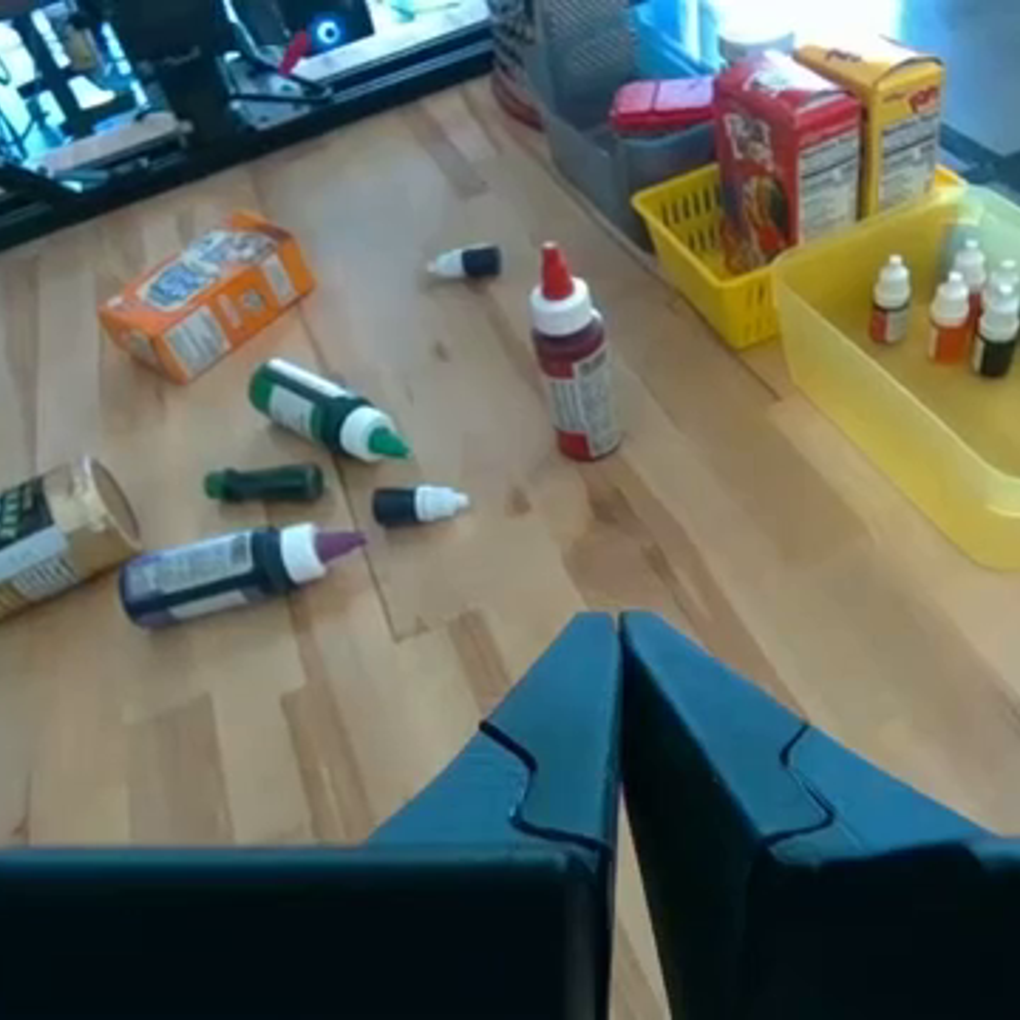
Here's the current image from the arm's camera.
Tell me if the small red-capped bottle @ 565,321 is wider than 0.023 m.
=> yes
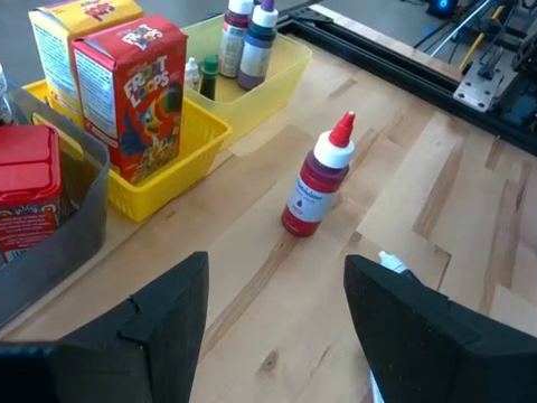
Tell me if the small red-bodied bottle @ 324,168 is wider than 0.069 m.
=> no
